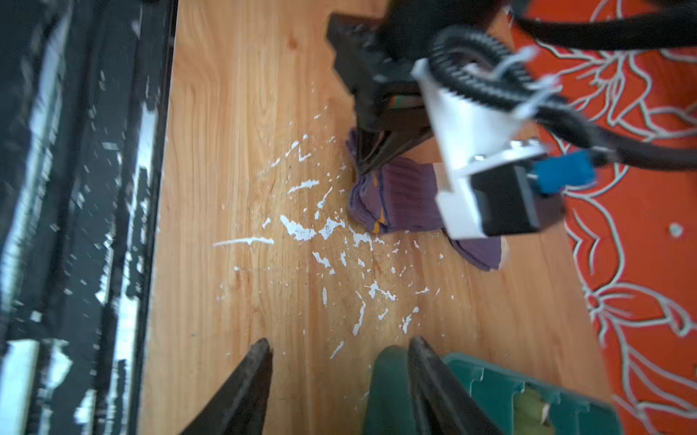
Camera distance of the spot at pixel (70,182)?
about 171 mm
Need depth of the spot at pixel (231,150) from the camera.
about 226 mm
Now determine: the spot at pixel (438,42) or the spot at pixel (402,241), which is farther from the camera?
the spot at pixel (402,241)
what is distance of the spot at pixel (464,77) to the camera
about 103 mm
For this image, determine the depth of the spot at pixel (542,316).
about 403 mm
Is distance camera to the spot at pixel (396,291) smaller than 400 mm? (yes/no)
yes
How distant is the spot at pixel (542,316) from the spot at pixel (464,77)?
about 466 mm
